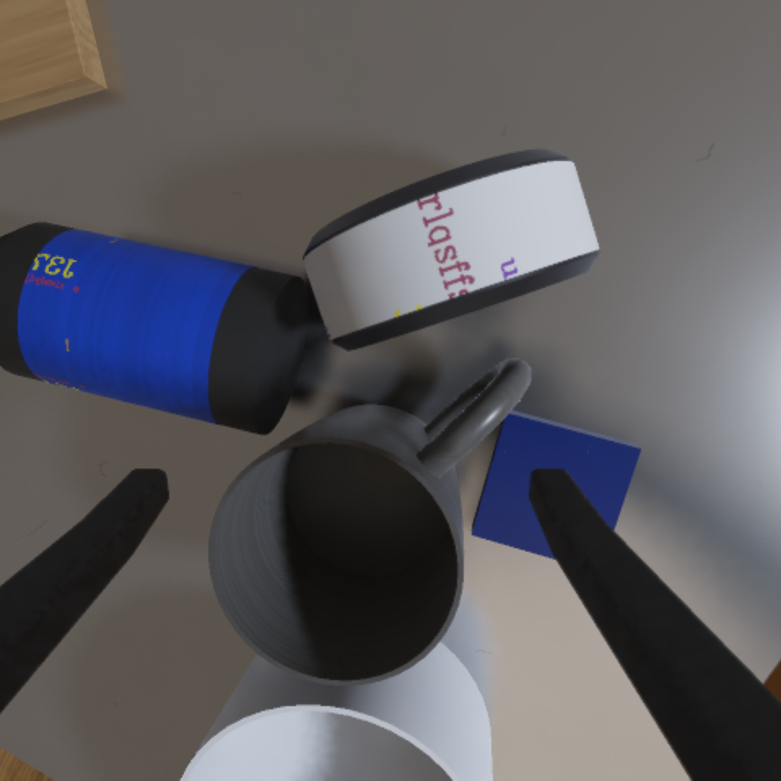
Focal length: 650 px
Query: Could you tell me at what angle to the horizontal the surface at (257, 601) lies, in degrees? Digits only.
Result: 89
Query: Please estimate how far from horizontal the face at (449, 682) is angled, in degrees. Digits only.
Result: 90
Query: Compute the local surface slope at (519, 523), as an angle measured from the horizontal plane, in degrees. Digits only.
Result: 0
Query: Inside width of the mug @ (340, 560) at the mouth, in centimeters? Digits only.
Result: 7.1
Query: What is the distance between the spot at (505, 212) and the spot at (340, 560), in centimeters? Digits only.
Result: 15.4
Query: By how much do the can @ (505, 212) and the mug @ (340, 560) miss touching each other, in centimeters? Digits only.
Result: 1.8
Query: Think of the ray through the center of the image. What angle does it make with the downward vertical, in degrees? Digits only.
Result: 11
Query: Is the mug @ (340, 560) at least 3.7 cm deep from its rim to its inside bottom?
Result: yep
